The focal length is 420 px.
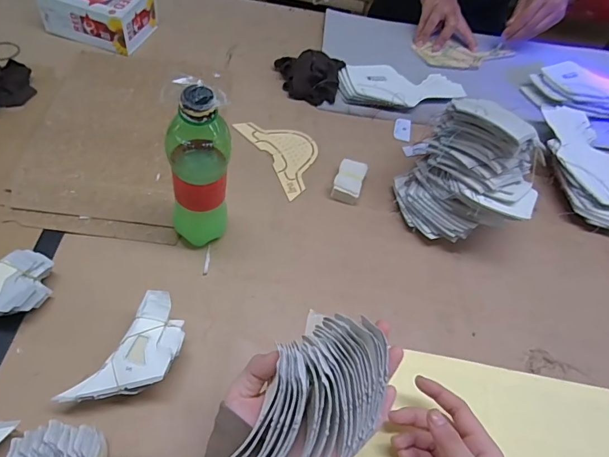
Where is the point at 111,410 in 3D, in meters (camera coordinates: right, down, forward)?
(-0.175, 0.165, 0.372)

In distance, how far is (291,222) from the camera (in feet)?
1.714

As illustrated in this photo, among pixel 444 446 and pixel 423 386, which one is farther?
pixel 423 386

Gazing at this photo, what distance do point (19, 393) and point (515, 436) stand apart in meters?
0.461

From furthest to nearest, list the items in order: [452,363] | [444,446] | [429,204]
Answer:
1. [429,204]
2. [452,363]
3. [444,446]

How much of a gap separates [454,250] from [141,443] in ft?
1.293

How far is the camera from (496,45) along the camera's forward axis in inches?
31.72

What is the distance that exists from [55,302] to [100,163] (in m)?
0.190

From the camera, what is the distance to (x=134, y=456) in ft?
1.174

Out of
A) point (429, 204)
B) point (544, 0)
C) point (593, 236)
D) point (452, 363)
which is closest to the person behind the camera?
point (452, 363)

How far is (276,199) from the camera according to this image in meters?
0.540

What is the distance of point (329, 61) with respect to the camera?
66.9 cm

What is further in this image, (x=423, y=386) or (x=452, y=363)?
(x=452, y=363)

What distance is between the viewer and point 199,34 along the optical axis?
0.734 metres

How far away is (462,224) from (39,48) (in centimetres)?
67.8

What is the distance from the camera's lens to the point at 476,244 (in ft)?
1.735

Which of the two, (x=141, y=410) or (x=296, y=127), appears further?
(x=296, y=127)

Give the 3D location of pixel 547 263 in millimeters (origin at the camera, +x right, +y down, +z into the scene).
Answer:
(292, 42, 537)

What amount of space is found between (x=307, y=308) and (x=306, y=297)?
0.044 ft

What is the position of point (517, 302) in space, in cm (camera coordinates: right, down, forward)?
(23.9, 8.3, 49.7)

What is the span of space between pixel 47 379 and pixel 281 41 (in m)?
0.635

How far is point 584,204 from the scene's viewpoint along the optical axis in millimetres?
563

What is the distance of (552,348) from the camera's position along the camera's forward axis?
18.61 inches
